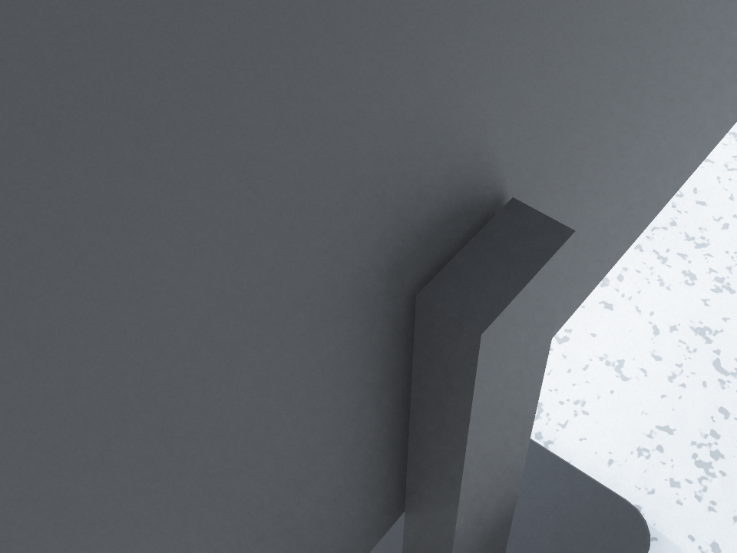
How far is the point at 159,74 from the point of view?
0.192 metres

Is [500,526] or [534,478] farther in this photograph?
[534,478]

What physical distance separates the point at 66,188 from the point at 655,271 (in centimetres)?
57.9

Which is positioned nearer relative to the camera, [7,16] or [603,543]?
[7,16]

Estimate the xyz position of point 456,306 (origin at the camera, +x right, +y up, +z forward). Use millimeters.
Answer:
(28, -9, 338)

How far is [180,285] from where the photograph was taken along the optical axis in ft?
0.758

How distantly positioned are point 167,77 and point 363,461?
21.7 centimetres

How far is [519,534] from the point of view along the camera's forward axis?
581 millimetres

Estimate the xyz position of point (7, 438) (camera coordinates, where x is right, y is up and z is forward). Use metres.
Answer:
(-0.070, -0.031, 0.208)

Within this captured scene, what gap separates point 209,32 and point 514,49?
0.137 metres

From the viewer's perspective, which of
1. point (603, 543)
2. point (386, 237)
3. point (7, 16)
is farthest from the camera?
point (603, 543)

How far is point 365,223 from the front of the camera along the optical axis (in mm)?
289

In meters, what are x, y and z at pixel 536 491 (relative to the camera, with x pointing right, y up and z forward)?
(0.093, -0.119, 0.598)

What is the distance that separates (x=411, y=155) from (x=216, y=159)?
8.5 cm

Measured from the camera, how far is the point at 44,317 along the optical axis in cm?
19.9

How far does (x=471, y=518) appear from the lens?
44.4 cm

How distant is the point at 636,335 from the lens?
0.679 m

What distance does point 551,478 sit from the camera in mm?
603

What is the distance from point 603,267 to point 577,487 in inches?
5.56

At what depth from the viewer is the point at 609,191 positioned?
469 mm

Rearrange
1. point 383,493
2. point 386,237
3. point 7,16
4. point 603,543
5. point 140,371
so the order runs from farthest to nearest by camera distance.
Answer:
point 603,543
point 383,493
point 386,237
point 140,371
point 7,16

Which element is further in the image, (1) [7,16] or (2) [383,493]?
(2) [383,493]

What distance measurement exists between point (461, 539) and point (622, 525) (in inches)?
6.71
